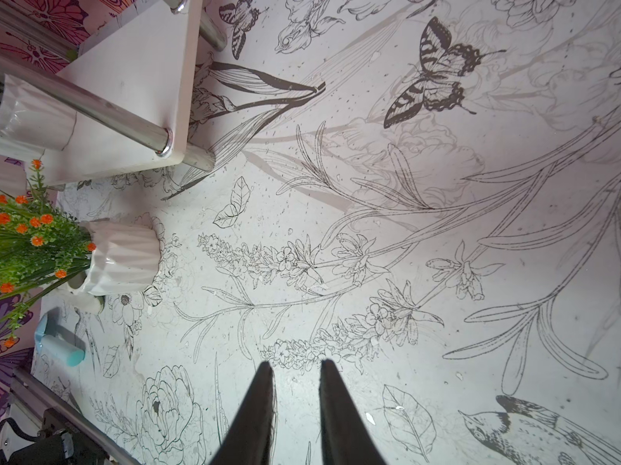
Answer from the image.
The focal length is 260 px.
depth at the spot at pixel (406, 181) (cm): 22
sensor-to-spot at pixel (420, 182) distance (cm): 22
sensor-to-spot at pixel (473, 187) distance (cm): 20
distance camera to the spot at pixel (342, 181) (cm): 25
